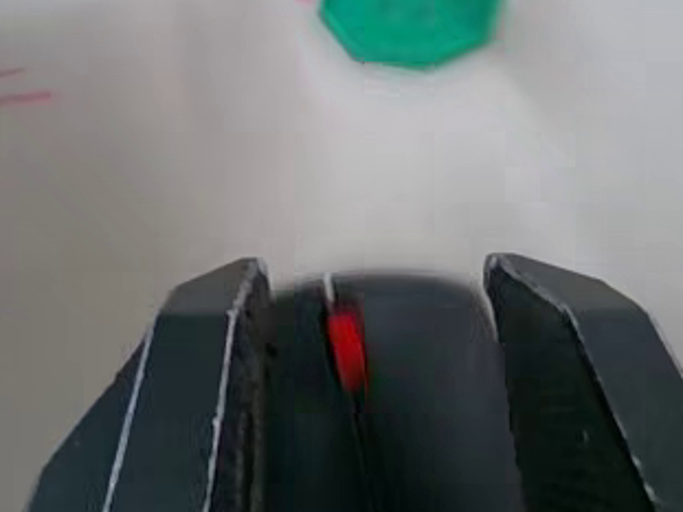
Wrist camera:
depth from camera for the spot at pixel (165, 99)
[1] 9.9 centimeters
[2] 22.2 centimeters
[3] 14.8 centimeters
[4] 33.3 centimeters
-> [2]
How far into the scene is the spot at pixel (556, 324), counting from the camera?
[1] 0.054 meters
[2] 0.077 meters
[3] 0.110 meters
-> [2]
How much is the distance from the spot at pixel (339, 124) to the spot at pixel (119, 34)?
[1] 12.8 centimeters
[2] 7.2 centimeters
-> [2]
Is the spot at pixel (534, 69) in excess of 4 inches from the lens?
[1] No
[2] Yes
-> [2]
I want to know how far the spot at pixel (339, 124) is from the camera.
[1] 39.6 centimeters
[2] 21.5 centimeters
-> [2]
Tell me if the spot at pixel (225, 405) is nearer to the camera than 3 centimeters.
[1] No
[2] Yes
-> [1]
